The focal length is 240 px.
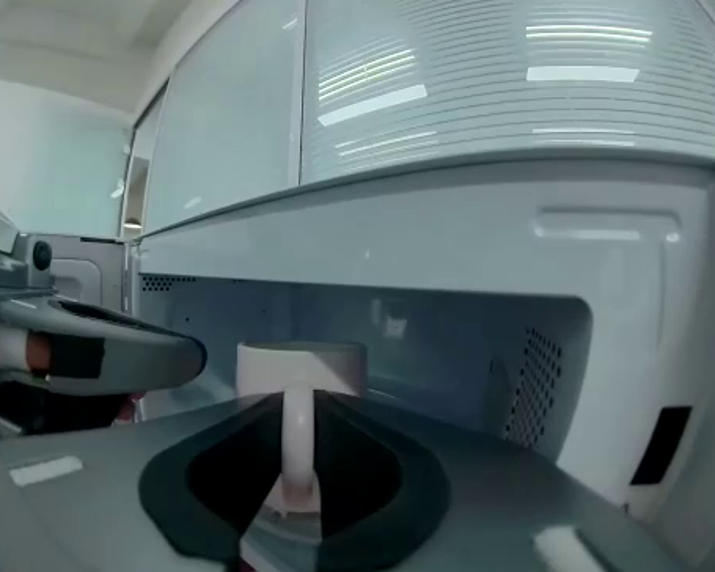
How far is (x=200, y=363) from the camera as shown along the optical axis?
0.093 m

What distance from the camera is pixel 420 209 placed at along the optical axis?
7.4cm

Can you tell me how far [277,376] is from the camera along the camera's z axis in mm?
105

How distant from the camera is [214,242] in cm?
12.4

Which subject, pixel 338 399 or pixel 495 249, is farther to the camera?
pixel 338 399

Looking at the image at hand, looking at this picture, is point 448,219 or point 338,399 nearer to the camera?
point 448,219

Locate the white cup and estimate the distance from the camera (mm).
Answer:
[300,368], 108 mm

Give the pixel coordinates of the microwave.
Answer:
(432, 332)

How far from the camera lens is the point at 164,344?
0.076 metres

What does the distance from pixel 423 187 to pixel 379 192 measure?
1.5 cm

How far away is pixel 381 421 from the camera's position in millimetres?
78

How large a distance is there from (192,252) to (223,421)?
0.121 m

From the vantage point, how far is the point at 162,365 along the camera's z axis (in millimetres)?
75

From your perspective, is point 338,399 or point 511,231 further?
point 338,399

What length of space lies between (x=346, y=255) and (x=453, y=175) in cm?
4.4

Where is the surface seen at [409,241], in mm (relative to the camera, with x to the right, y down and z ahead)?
(17, -14, 76)

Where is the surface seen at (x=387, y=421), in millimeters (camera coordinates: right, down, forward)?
(12, 47, 78)

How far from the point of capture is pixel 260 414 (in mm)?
80

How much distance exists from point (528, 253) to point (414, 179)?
0.041 meters
